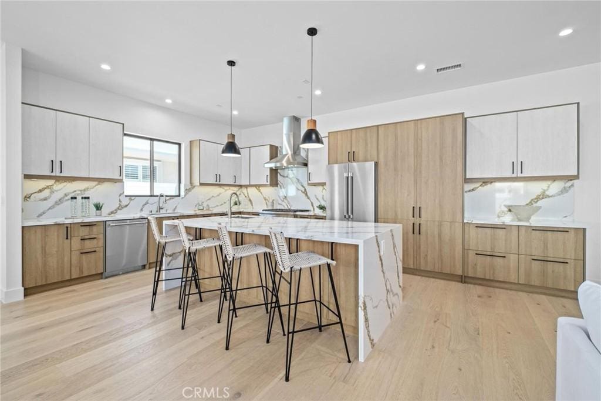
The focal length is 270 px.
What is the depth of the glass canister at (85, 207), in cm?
410.2
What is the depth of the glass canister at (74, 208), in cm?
405.5
